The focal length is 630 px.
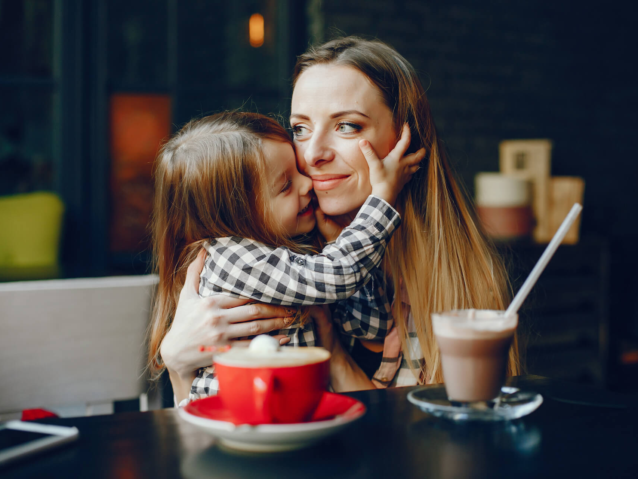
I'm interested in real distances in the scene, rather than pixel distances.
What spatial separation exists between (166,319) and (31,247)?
2.19 m

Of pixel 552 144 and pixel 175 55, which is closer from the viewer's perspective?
pixel 175 55

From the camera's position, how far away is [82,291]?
1.23 meters

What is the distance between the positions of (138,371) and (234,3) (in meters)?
3.00

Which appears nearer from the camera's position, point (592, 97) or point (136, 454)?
point (136, 454)

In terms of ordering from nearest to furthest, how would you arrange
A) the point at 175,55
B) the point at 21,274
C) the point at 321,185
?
the point at 321,185, the point at 21,274, the point at 175,55

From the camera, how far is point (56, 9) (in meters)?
3.36

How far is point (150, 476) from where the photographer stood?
0.56m

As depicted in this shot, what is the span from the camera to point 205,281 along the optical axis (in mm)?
1296

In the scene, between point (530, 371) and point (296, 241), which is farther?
point (530, 371)

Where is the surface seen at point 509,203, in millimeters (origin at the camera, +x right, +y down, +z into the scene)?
(1034, -198, 3417)

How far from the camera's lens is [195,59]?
3738mm

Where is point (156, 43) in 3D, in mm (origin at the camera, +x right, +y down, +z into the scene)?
(-950, -1143, 3711)

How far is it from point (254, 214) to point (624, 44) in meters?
4.25

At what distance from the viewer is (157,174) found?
1379mm

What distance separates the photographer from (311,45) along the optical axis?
1.66 meters

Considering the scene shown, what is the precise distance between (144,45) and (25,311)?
2775 mm

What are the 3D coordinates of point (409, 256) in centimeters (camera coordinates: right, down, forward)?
(20, 4, 140)

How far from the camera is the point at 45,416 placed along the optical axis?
3.86ft

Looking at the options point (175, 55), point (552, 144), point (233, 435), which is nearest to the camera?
point (233, 435)

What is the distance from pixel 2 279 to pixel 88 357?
87 cm

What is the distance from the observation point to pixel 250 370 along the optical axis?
62 centimetres

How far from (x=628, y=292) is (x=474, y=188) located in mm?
1608
